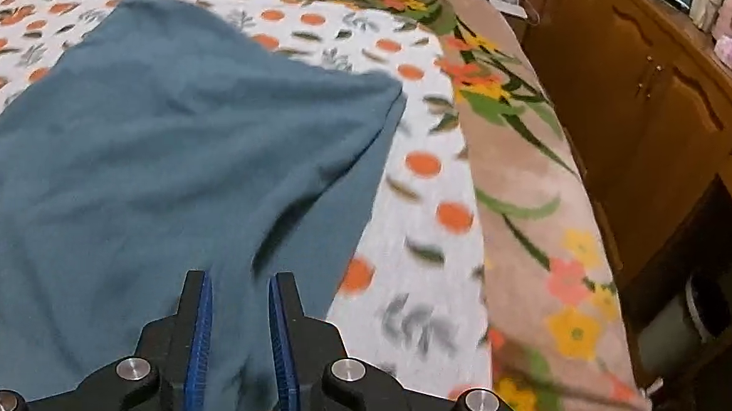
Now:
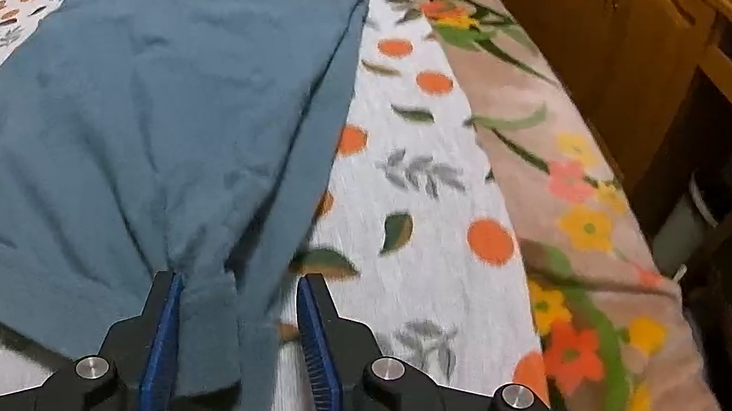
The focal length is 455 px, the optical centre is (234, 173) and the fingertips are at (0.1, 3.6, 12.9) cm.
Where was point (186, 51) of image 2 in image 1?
[206, 120]
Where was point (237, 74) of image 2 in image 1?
[255, 157]
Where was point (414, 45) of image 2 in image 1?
[443, 164]
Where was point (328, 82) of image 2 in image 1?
[347, 189]
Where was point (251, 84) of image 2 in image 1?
[268, 171]
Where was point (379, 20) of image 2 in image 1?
[413, 124]
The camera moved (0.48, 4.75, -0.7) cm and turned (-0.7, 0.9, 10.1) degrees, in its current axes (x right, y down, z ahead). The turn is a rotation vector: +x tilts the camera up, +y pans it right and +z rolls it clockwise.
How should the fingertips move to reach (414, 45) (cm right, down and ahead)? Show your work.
In image 1: (443, 164)
Lens distortion: too large to triangulate
Depth by eye ≈ 24.9 cm
Right of the camera ≈ 10.8 cm
Down from the camera ≈ -7.6 cm
From the fingertips = (right, down, depth) - fingertips = (10.8, -7.6, 24.9) - (0.1, 3.6, 12.9) = (10.7, -11.2, 12.0) cm
Between the fingers? no
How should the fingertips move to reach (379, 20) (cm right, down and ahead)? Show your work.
In image 1: (413, 124)
Lens distortion: too large to triangulate
Depth by eye ≈ 27.6 cm
Right of the camera ≈ 9.5 cm
Down from the camera ≈ -10.1 cm
From the fingertips = (right, down, depth) - fingertips = (9.5, -10.1, 27.6) - (0.1, 3.6, 12.9) = (9.4, -13.7, 14.7) cm
Between the fingers? no
